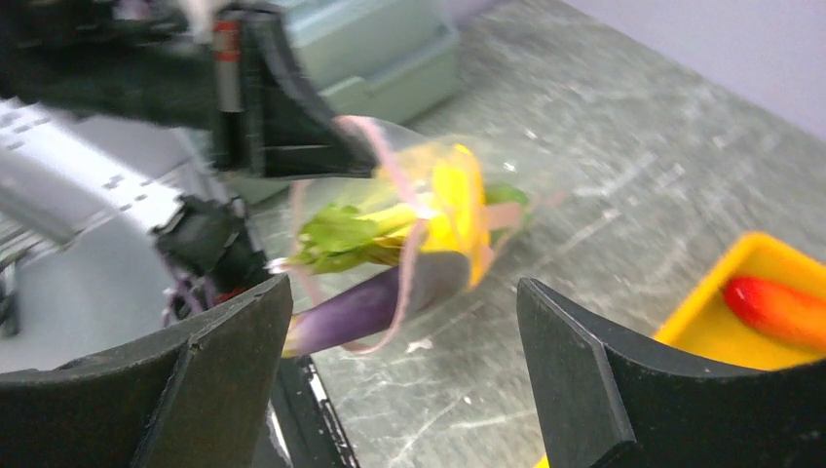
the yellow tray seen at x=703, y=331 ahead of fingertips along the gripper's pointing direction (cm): 12.7
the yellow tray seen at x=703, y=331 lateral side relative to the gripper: right
